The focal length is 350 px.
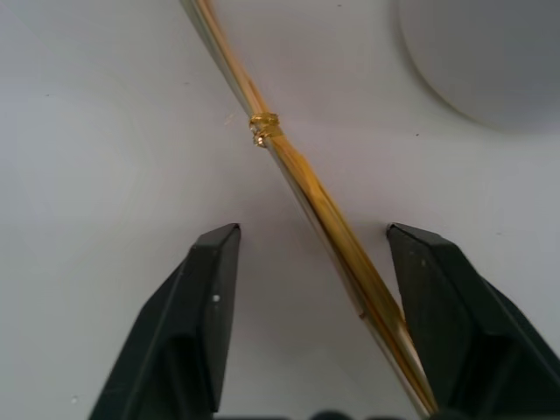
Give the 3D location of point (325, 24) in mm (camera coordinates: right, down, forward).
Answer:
(15, -60, 108)

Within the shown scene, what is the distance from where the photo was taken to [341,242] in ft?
0.314

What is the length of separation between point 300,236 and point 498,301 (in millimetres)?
53

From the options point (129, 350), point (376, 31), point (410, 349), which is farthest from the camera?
point (376, 31)

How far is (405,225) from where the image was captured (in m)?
0.101

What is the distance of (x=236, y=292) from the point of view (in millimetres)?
102

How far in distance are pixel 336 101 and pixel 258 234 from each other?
48 mm

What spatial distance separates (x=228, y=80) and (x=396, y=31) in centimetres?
5.6

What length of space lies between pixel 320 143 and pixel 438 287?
54 millimetres

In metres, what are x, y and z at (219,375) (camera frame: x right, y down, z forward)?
(-0.013, 0.035, 0.072)

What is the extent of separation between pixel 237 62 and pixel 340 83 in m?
0.032

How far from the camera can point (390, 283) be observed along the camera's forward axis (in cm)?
9.9

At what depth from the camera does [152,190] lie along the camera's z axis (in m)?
0.107

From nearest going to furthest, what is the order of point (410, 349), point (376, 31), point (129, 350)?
point (129, 350)
point (410, 349)
point (376, 31)

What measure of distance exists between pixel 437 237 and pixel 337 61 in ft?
0.204

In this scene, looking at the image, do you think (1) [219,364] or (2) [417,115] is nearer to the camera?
(1) [219,364]

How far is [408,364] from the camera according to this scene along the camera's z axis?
3.47 inches

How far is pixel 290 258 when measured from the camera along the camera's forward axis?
0.102 metres

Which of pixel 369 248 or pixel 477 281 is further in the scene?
pixel 369 248

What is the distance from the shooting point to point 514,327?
0.206ft

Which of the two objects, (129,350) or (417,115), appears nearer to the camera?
(129,350)

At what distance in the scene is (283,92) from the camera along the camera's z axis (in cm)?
10.6

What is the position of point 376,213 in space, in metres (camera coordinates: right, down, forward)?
(0.029, 0.000, 0.102)
